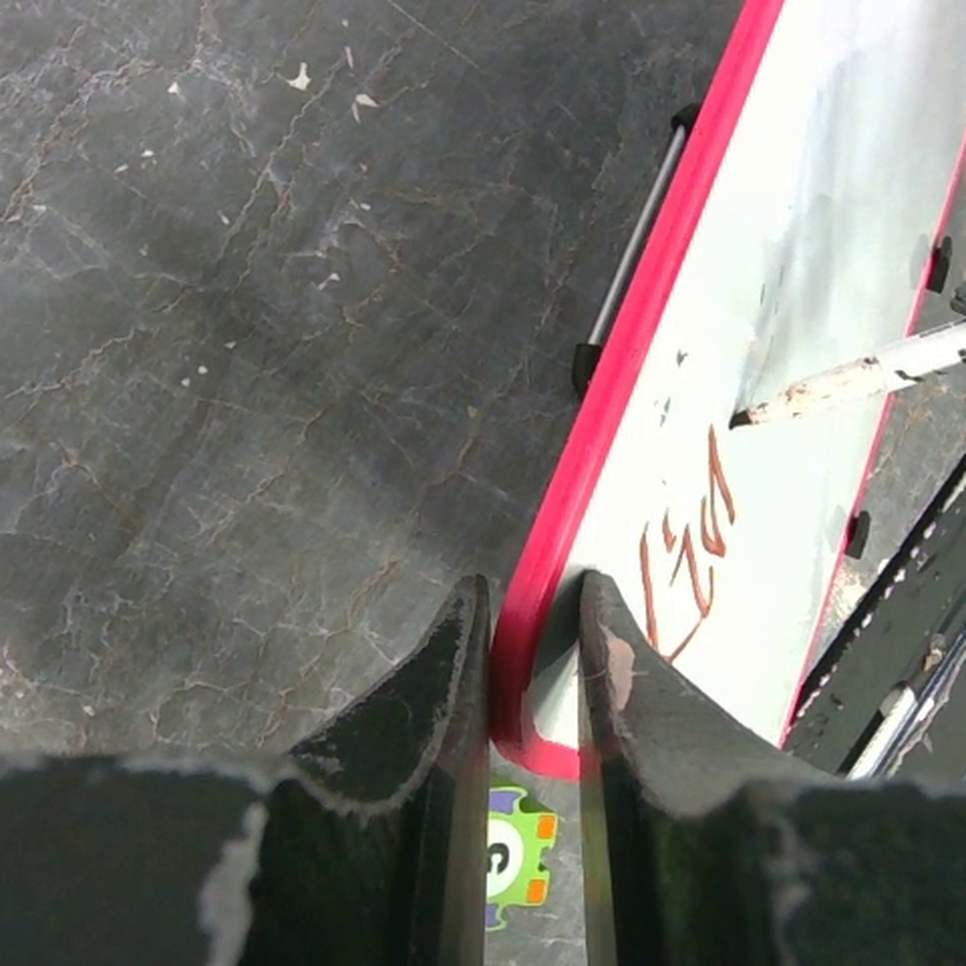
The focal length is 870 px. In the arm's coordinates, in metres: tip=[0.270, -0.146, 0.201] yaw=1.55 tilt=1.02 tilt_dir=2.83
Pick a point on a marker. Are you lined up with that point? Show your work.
Marker: pixel (956, 343)
Where the gripper would land, going straight down: (320, 571)
Gap right in the image: about 0.091 m
Gap up in the image: about 0.050 m
Image right, in the arm's axes = (cos(yaw), sin(yaw)) = (cos(1.55), sin(1.55)) = (0.021, 1.000)
Image up, in the arm's axes = (-sin(yaw), cos(yaw)) = (-1.000, 0.021)
Move = gap right * image right + gap up * image up = 0.091 * (0.021, 1.000) + 0.050 * (-1.000, 0.021) = (-0.048, 0.092) m
Goal = tip + move = (0.270, -0.146) + (-0.048, 0.092) = (0.222, -0.054) m
Length of the move = sqrt((-0.048)^2 + 0.092^2) = 0.104 m
Lined up (within 0.02 m)? 0.104 >= 0.02, so no
